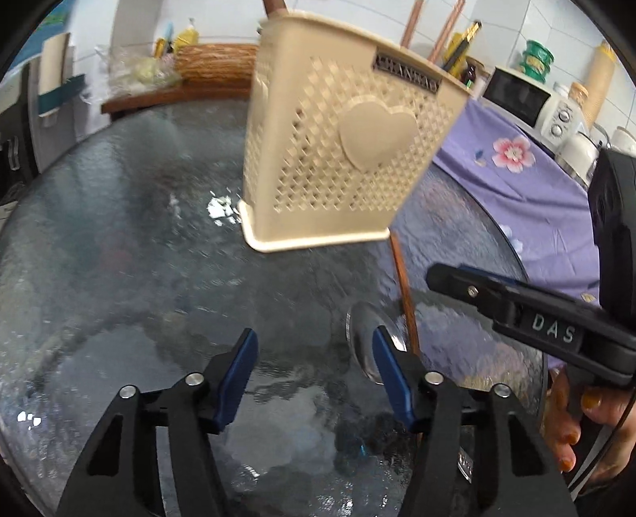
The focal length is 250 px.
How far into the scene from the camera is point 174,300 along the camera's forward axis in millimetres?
134

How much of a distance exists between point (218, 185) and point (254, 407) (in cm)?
20.1

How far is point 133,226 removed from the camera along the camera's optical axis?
6.37 inches

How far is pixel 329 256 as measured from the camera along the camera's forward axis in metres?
0.195

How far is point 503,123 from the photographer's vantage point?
604 millimetres

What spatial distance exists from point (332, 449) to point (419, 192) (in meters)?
0.338

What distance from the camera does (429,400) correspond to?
0.065m

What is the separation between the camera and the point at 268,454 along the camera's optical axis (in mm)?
92

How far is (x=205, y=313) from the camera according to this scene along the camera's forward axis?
5.33 inches

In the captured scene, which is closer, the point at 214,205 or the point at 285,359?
the point at 285,359

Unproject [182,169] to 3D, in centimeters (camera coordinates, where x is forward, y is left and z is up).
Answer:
(22.9, 15.0, 10.0)

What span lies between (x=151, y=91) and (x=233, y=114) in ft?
1.374

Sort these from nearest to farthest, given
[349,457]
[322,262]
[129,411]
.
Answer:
[129,411] < [349,457] < [322,262]

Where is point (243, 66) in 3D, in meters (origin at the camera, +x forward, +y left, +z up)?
(0.522, 0.214, 0.555)

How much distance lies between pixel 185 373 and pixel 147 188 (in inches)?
7.38

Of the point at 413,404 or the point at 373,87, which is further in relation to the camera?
the point at 373,87

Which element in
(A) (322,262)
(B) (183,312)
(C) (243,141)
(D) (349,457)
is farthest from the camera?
(C) (243,141)

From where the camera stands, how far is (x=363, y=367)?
13.9cm

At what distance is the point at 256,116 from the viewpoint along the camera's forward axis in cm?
12.3

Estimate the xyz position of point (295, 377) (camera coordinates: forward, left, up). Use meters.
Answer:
(0.125, 0.013, -0.066)

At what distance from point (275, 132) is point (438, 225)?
0.246 metres

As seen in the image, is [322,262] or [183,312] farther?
[322,262]

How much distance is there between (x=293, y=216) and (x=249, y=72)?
677 millimetres
